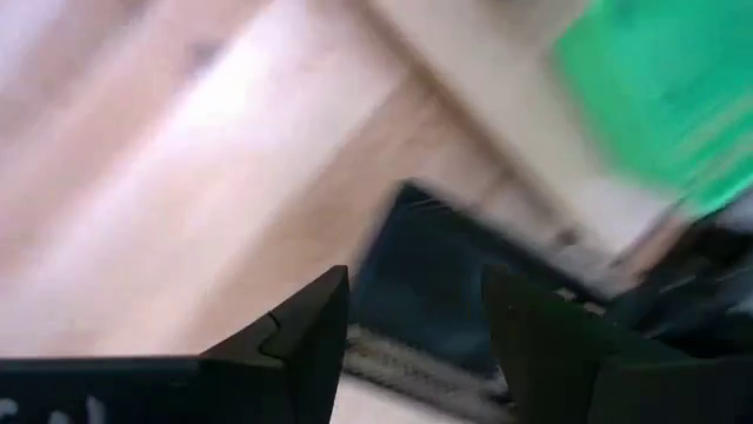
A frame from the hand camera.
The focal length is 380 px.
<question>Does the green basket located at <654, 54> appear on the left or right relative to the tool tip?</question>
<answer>right</answer>
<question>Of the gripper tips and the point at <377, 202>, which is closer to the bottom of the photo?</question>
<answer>The gripper tips.</answer>
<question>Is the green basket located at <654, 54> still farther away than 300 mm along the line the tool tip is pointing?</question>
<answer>No.</answer>
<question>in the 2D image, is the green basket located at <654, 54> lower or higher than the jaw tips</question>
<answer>Higher.</answer>
